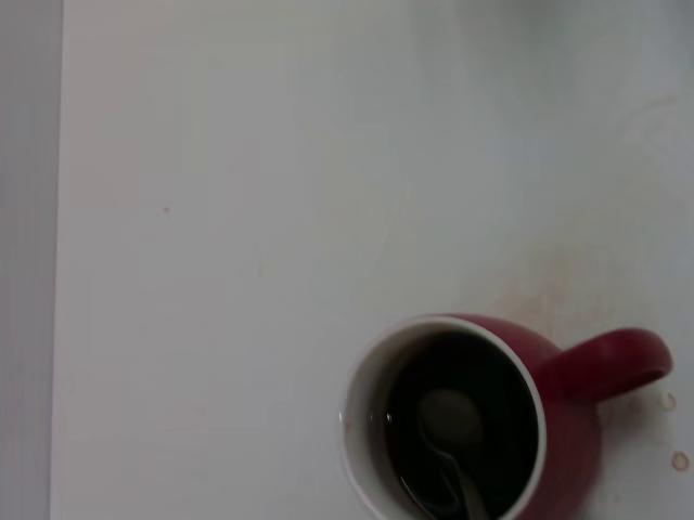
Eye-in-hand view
The depth of the shiny silver metal bowl seen at (449, 428) is 30.4 cm.
The depth of the surface at (576, 132) is 33.0 cm.
The depth of the surface at (459, 439) is 30.2 cm.
The depth of the surface at (637, 190) is 31.0 cm.
The depth of the surface at (555, 329) is 31.5 cm.
The depth of the surface at (283, 236) is 40.7 cm.
The surface at (677, 317) has a depth from the camera of 29.1 cm.
The depth of the surface at (431, 35) is 38.4 cm.
